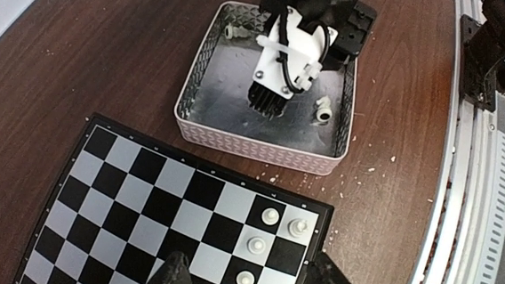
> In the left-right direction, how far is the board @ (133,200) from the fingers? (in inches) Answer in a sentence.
Centering the tool tip on the board @ (133,200) calls for a sideways translation of 4.4 inches left.
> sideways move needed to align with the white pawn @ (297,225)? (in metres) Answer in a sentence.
To line the gripper up with the white pawn @ (297,225), it needs to move 0.046 metres right.
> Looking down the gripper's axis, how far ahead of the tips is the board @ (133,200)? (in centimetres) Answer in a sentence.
The approach depth from the fingertips to the board @ (133,200) is about 14.8 centimetres.
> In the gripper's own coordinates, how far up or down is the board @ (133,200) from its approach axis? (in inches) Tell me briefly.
Shift 4.1 inches down.
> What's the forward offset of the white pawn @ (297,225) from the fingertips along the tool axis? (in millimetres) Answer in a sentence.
Only counting the approach direction, the white pawn @ (297,225) is forward of the fingertip plane by 134 millimetres.
